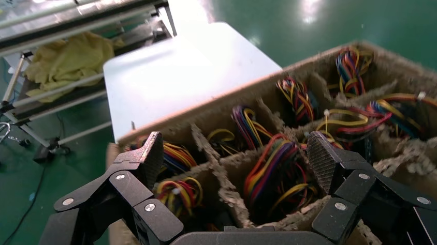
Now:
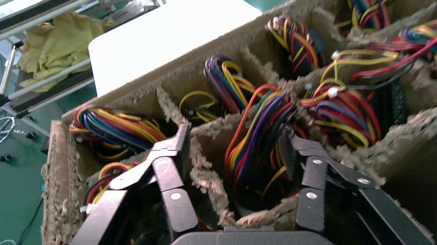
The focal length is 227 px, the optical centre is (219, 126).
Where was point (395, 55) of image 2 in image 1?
[367, 119]
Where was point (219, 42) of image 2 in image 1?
[240, 93]
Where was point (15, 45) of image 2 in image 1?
[24, 54]
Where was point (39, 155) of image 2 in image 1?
[30, 164]
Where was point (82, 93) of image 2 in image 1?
[82, 105]
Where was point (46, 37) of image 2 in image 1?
[59, 52]
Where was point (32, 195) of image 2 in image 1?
[18, 204]
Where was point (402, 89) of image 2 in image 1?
[372, 142]
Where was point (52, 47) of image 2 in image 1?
[63, 61]
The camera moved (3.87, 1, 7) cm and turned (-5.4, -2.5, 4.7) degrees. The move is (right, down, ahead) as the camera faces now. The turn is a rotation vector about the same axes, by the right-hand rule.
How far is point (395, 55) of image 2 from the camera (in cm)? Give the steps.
Match in image 1: (367, 119)
Lens distortion: small
With the camera's turn undone = (367, 119) rotated by (5.4, 2.5, -4.7) degrees = (381, 84)
Disparity in y = 84 - 55 = 29 px
Pixels from centre = 84 - 126 = -42 px
Depth = (focal length * move down - pixels from centre * move ahead) / disparity = (227 * 1 - (-42) * 7) / 29 = (227 - (-294)) / 29 = 521 / 29 = 18.0 cm
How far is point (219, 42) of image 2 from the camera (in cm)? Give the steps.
Match in image 1: (240, 93)
Lens distortion: small
With the camera's turn undone = (240, 93) rotated by (5.4, 2.5, -4.7) degrees = (247, 69)
Disparity in x = 247 - 219 = 28 px
Pixels from centre = 247 - 219 = 28 px
Depth = (focal length * move right - pixels from centre * move ahead) / disparity = (227 * 3.87 - 28 * 7) / 28 = (878.49 - 196) / 28 = 682.49 / 28 = 24.4 cm
